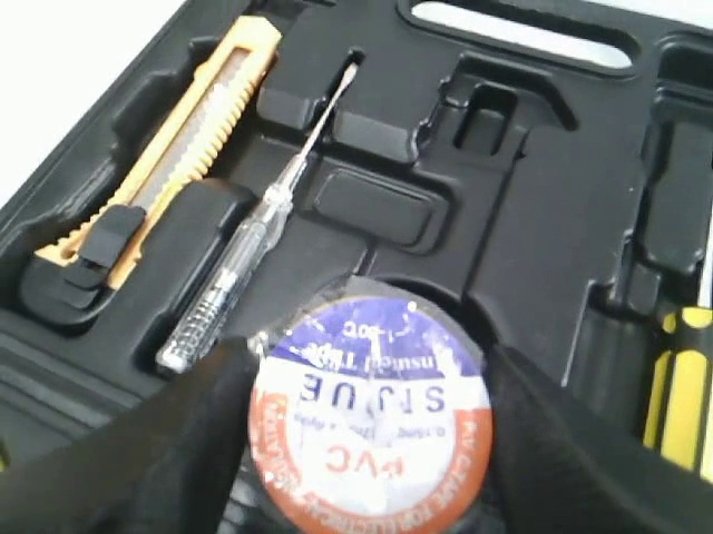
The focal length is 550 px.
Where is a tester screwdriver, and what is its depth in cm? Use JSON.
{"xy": [246, 256], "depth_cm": 17.9}
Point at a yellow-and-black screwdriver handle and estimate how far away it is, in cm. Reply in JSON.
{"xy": [680, 379], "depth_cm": 15.9}
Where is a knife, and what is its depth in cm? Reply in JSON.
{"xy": [168, 156], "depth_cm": 21.0}
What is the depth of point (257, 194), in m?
0.207
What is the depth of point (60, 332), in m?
0.171
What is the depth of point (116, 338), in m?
0.165
